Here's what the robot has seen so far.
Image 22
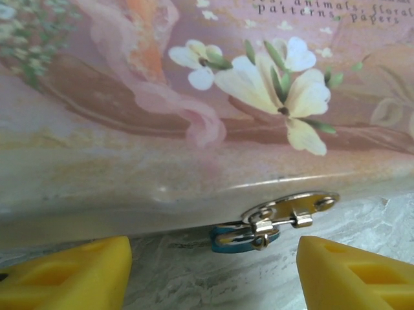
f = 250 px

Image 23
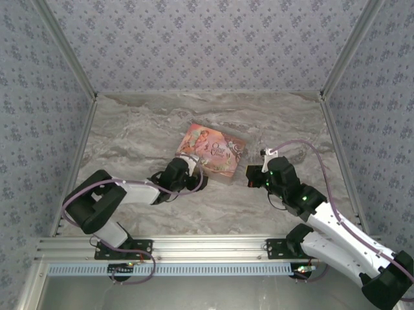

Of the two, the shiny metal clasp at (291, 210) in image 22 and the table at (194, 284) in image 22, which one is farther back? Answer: the table
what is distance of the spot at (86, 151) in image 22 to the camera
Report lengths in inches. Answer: approximately 2.6 in
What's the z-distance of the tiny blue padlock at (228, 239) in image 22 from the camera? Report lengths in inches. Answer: approximately 4.2 in
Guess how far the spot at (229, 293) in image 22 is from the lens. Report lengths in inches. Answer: approximately 4.5 in
